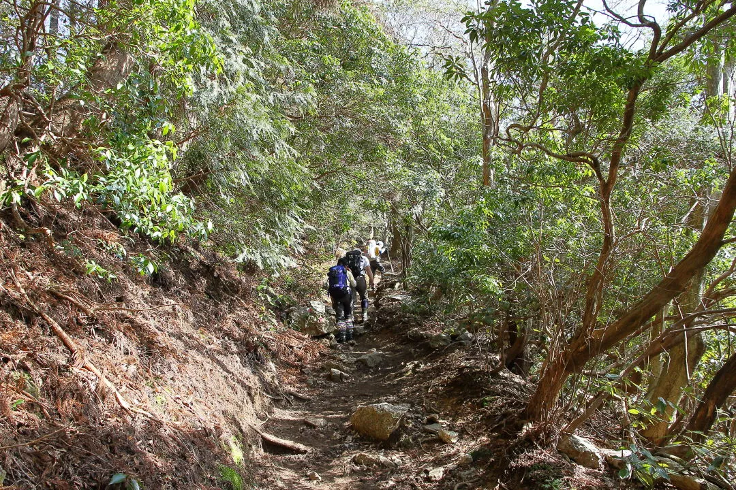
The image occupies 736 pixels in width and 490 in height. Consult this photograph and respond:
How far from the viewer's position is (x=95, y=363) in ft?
13.1

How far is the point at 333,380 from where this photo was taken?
817 cm

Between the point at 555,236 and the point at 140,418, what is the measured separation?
5.42 meters

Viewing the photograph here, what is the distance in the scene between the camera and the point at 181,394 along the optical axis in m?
4.71

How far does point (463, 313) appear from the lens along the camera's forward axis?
9.05m

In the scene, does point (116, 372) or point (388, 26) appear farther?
point (388, 26)

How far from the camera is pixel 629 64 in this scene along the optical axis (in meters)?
4.40

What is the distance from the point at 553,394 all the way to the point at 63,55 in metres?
5.89

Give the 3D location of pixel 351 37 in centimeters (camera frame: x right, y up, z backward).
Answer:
(-43, 563, -1230)

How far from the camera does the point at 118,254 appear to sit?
14.9ft

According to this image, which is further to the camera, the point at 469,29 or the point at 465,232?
the point at 465,232

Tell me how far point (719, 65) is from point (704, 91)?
2.10 meters

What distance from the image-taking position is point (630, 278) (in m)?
5.67

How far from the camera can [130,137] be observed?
4.11 m

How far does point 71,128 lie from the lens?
203 inches

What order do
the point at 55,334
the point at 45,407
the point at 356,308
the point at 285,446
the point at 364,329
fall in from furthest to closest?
the point at 356,308
the point at 364,329
the point at 285,446
the point at 55,334
the point at 45,407

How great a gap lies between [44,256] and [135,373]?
5.15ft

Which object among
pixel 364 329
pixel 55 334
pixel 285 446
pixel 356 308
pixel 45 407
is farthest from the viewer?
pixel 356 308

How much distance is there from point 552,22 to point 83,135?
15.9 ft

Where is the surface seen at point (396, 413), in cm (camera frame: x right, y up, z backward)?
(38, -221, -595)

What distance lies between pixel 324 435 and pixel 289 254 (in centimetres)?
542

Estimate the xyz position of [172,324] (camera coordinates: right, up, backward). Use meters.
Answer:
(-2.50, -1.01, -5.79)

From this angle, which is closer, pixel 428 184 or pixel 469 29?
pixel 469 29
